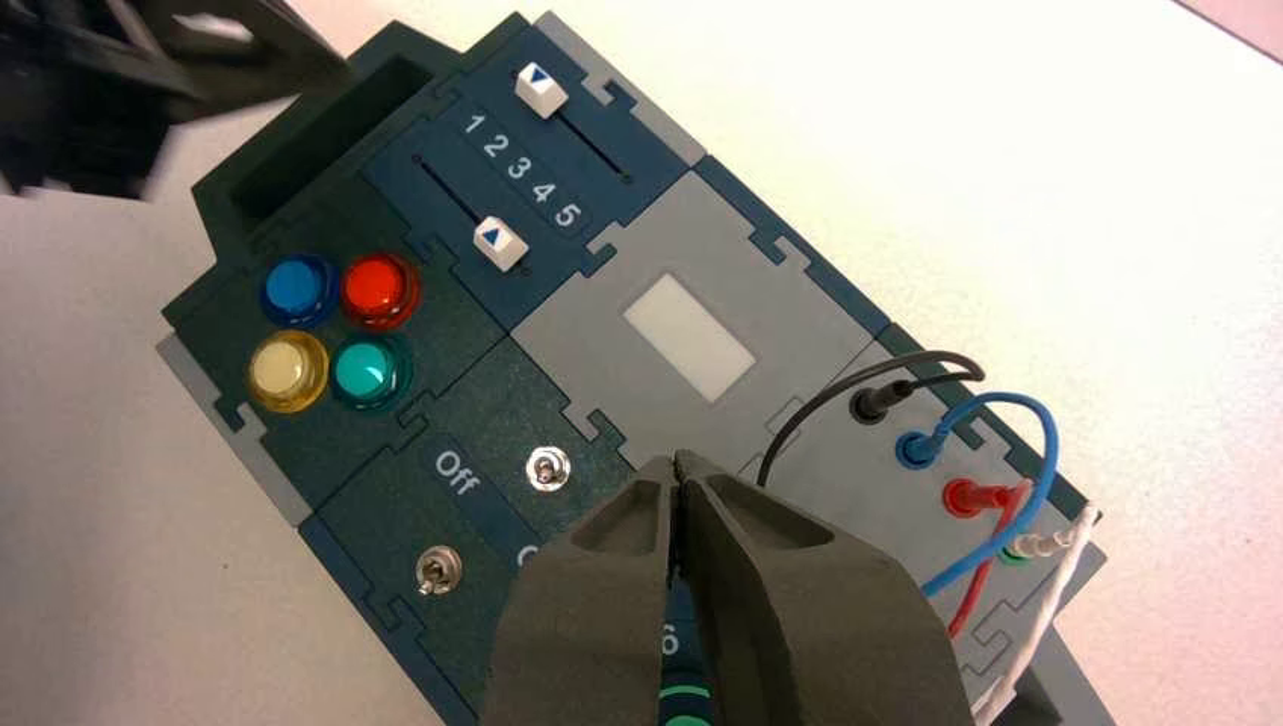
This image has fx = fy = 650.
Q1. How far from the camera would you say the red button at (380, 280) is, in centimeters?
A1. about 25 cm

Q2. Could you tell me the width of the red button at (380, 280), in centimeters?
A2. about 3 cm

